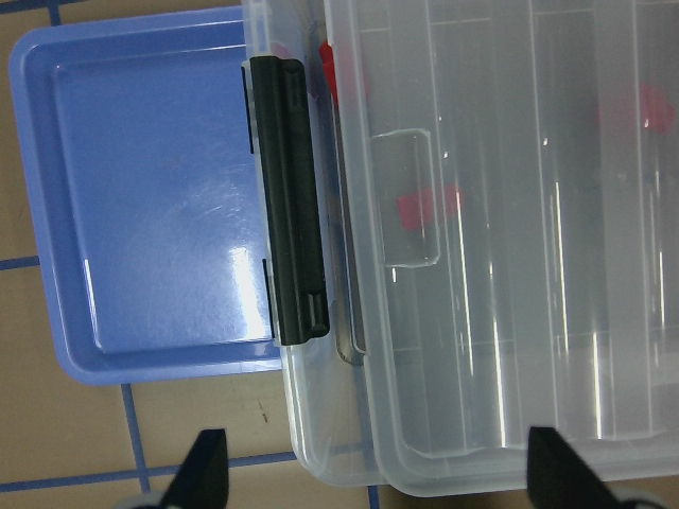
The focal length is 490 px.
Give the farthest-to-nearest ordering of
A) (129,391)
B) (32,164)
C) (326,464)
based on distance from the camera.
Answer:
(129,391), (32,164), (326,464)

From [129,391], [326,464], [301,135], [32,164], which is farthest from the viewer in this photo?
[129,391]

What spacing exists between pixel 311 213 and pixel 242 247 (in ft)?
0.62

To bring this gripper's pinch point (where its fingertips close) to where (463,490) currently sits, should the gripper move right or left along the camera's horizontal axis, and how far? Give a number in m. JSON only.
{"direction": "right", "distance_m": 0.067}

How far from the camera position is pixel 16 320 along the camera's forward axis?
499 millimetres

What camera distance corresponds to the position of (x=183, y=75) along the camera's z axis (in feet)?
1.52

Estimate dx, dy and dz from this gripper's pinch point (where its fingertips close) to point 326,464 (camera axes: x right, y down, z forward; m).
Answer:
(-0.024, 0.083, 0.169)

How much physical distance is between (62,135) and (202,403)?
0.981 feet

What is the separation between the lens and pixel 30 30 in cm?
46.6

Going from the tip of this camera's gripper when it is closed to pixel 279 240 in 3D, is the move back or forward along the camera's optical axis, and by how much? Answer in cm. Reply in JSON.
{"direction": "forward", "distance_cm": 14.7}

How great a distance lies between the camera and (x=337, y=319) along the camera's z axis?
0.49 meters

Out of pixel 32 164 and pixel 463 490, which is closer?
pixel 463 490

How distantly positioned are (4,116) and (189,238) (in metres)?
0.21

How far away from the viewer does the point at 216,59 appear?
462 millimetres

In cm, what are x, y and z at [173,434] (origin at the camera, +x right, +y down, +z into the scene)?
(-17.7, 18.7, 51.0)

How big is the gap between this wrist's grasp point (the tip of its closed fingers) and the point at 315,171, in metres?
0.20

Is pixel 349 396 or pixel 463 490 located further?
pixel 349 396

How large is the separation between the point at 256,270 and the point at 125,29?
0.819 feet

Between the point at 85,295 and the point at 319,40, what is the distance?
338mm

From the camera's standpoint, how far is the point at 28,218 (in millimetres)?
486

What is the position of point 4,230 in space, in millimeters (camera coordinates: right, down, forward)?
(-339, -24, 488)

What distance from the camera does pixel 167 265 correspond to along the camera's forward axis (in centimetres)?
48.6

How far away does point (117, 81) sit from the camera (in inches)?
18.35

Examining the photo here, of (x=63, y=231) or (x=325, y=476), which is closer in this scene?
(x=325, y=476)

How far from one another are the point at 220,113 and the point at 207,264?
14.6 centimetres

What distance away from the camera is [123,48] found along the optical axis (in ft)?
1.49

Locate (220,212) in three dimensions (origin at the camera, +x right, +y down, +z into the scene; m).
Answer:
(-0.121, -0.041, 0.480)
